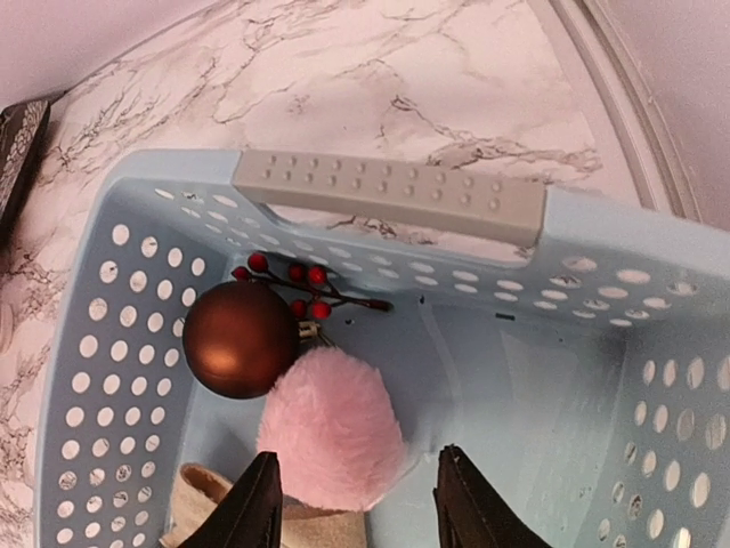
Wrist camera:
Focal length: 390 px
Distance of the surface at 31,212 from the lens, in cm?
Around 28.5 cm.
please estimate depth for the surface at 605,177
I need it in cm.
Approximately 15.3 cm.
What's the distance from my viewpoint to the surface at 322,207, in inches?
Its depth is about 3.9 in.
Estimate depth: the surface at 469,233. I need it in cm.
That's 8.7 cm.
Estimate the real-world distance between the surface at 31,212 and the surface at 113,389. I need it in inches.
About 10.9 in.
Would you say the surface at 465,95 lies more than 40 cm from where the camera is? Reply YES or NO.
NO.
